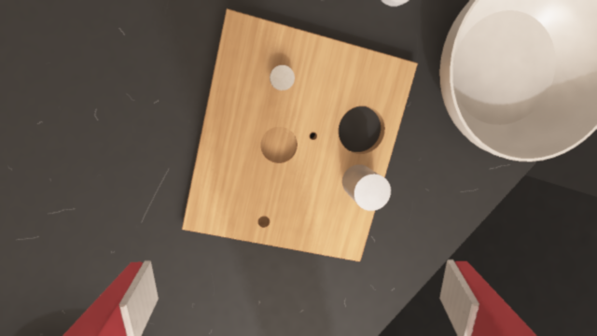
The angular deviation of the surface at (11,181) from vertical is 90°.
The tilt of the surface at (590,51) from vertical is 32°.
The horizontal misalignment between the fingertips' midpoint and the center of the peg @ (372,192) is 2.7 inches.
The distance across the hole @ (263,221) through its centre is 0.4 inches.
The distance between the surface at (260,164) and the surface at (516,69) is 8.2 inches.
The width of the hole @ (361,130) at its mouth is 1.4 inches.
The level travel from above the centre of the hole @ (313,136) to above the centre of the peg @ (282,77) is 1.9 inches.
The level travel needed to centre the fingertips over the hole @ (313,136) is 1.6 inches.
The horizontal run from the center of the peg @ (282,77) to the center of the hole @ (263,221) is 4.2 inches.
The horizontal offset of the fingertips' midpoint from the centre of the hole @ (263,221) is 1.6 inches.
